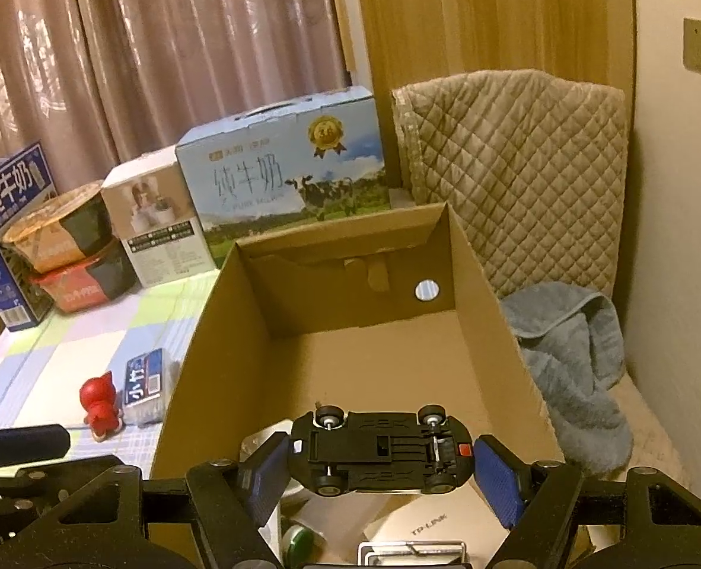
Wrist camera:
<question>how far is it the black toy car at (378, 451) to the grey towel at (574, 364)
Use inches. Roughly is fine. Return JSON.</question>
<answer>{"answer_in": 25}</answer>
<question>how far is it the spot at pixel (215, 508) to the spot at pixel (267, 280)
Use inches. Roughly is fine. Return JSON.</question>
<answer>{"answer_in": 14}</answer>
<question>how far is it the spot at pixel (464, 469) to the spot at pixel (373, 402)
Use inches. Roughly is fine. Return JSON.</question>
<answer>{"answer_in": 11}</answer>
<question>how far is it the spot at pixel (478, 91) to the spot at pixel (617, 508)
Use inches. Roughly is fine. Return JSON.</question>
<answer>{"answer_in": 27}</answer>
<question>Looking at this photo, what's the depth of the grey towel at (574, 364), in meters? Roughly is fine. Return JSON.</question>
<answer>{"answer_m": 0.66}</answer>
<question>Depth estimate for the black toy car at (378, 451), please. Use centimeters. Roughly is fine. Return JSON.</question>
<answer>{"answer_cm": 13}</answer>
